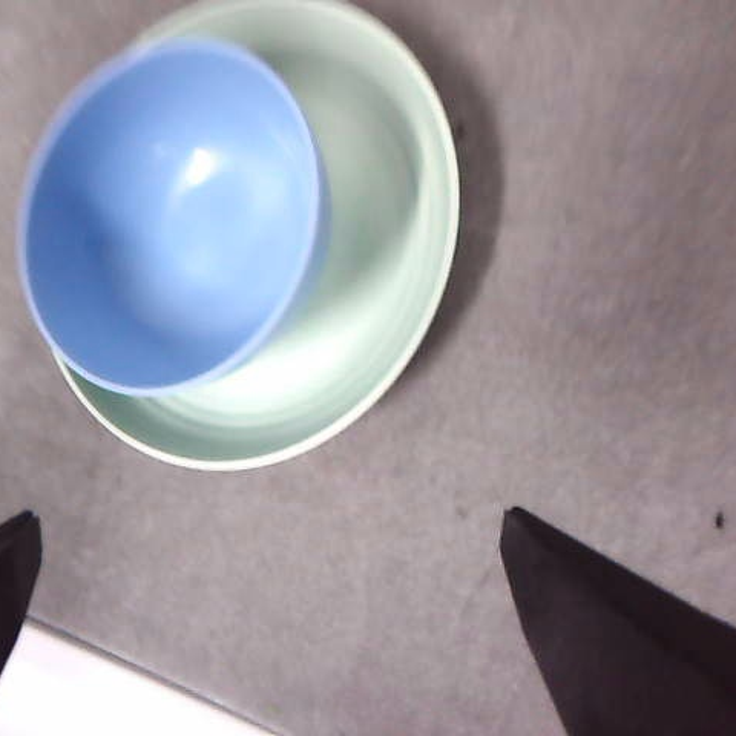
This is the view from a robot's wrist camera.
**Question:** which way from the gripper is the blue bowl near (175, 203) in the image, left or right? Return JSON.
**Answer:** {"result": "left"}

**Question:** The green plate near (370, 103) is fixed in place; which horizontal direction should the blue bowl near (175, 203) be shifted to reach it? Return JSON.
**Answer:** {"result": "right"}

